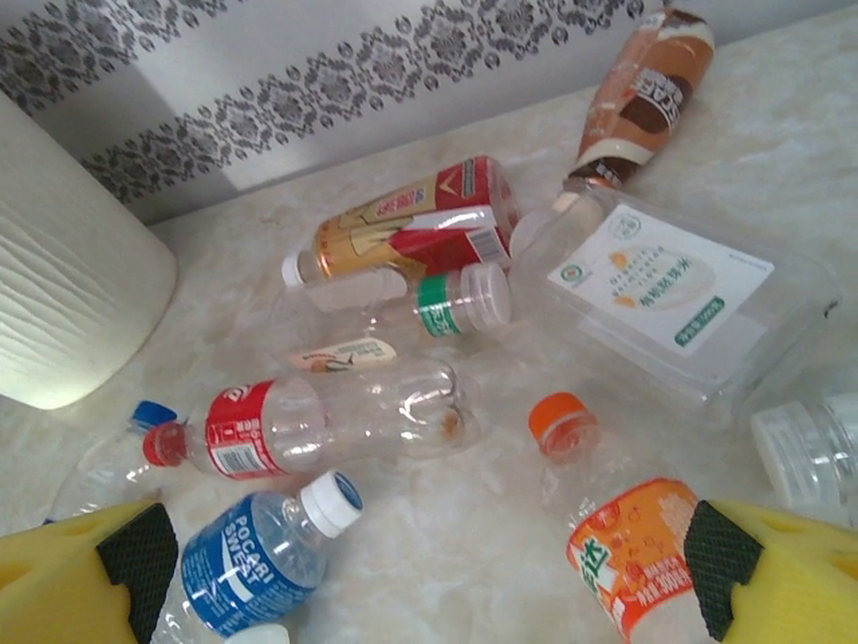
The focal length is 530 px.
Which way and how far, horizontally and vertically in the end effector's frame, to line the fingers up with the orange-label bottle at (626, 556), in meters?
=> 0.072 right, 0.086 down
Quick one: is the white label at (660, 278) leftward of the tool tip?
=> no
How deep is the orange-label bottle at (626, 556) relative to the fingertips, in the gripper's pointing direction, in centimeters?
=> 6.7
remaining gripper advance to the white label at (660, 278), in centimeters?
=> 16.9
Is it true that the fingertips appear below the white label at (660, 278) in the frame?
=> yes
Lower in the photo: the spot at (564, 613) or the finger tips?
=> the spot at (564, 613)
